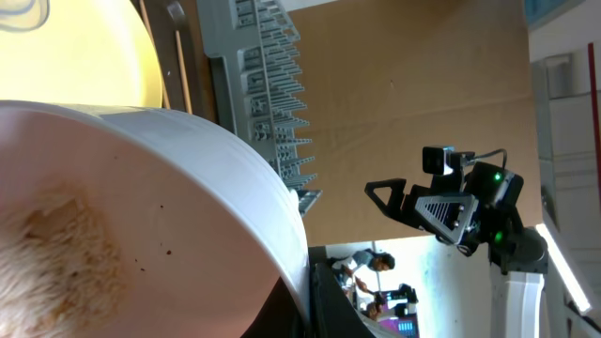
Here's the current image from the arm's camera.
<question>Going by depth from the camera, is pixel (309, 118) the nearer one relative to pixel (562, 155)?</question>
<answer>yes</answer>
<question>Depth estimate for pixel (140, 242), please. In millimeters, please. Just the number.</question>
<answer>134</answer>
<question>Pixel (481, 53) closer than 400 millimeters to the lens?</question>
<answer>no</answer>
<question>Distance of pixel (193, 220) from the lens in millimeters? Just the number.</question>
<answer>127</answer>
<question>Report the depth value at pixel (63, 258). In millimeters, please. Just the number.</question>
<answer>123</answer>
<question>Pixel (177, 193) from pixel (481, 53), distance in millimeters? Just the number.</question>
<answer>1061</answer>
